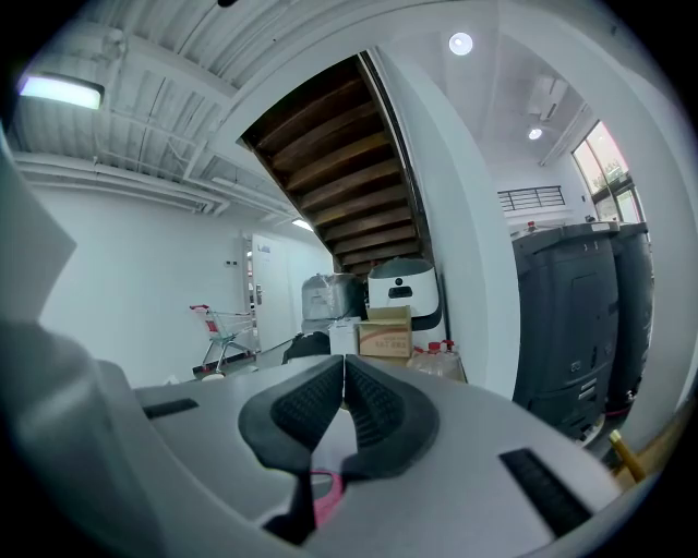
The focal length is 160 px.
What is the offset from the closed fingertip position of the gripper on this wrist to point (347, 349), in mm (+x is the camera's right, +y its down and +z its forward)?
(9, 413, 870)

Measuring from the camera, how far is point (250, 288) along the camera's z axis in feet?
8.006

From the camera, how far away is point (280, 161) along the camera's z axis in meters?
1.403

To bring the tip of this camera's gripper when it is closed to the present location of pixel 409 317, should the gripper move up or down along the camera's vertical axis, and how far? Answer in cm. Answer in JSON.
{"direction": "down", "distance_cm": 19.8}

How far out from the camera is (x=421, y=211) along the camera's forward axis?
202.1 cm

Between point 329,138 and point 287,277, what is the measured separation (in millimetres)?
2590

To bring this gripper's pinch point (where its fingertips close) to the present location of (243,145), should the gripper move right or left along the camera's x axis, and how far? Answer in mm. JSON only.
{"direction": "left", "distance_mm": 1000}

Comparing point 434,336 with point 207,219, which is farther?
point 207,219

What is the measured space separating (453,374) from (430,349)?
0.573 ft

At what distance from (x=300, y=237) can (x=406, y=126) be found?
10.372ft

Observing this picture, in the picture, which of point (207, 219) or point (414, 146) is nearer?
point (414, 146)

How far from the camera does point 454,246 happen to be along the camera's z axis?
67.4 cm

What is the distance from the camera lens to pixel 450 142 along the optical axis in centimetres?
37.4

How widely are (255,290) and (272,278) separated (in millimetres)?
439

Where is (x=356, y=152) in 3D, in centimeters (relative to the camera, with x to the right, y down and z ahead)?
(8.1, -110.6, 127.3)

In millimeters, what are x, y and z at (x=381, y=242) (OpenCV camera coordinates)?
(449, -431, 2119)

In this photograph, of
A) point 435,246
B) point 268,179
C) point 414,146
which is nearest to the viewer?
point 414,146

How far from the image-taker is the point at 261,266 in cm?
263.4

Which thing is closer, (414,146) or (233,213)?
(414,146)

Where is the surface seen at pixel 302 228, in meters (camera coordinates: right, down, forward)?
(-1.091, -1.150, 3.880)

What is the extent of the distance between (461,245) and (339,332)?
810 millimetres

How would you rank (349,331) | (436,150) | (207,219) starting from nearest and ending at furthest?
(436,150) < (349,331) < (207,219)

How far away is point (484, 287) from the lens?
1.160ft

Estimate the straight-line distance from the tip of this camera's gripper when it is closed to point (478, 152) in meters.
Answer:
0.618

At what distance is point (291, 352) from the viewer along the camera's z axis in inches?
43.76

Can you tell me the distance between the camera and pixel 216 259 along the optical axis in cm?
205.0

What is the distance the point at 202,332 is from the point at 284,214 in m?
2.195
